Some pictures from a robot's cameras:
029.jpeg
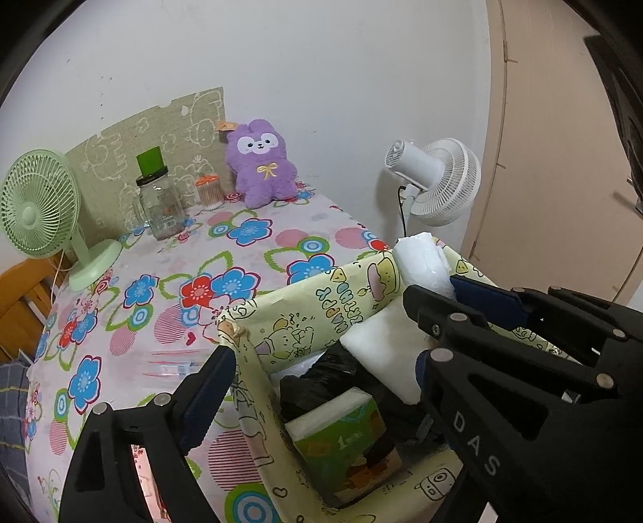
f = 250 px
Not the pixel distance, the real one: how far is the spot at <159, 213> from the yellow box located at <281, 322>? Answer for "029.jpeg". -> about 15.6 in
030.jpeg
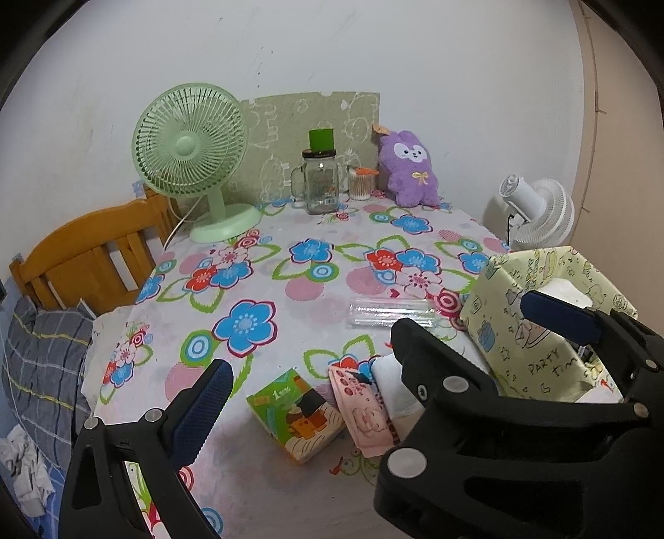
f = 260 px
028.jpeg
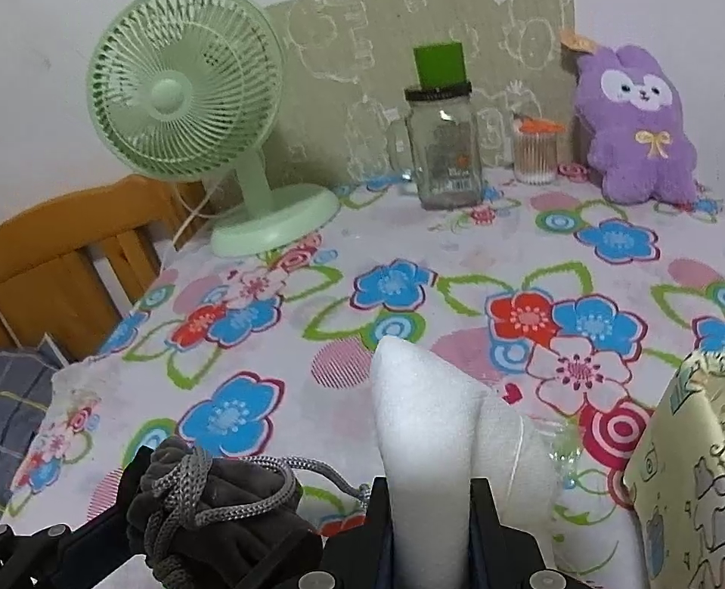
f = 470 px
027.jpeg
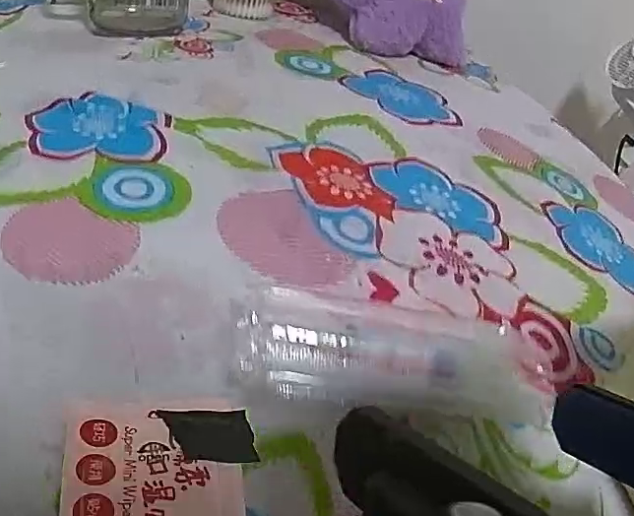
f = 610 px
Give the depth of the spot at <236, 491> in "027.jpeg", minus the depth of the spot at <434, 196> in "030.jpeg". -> -17.4 in
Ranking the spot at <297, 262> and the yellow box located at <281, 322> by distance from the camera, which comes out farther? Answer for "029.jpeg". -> the spot at <297, 262>
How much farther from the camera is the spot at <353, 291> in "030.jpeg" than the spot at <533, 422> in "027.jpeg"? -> 5.3 in
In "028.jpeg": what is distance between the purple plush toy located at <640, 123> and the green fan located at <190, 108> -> about 18.3 in
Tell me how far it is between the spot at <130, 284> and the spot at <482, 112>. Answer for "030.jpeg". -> about 49.9 in
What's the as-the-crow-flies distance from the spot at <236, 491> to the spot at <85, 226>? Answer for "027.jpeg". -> about 5.5 in
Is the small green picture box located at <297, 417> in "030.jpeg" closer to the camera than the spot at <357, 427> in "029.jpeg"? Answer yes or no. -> no
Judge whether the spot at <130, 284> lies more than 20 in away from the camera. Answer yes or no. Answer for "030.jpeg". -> yes
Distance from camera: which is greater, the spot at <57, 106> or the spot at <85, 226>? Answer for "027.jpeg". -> the spot at <57, 106>
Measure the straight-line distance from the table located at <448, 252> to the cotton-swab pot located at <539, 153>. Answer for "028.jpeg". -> about 8.0 in
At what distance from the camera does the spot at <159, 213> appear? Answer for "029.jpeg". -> about 15.5 in
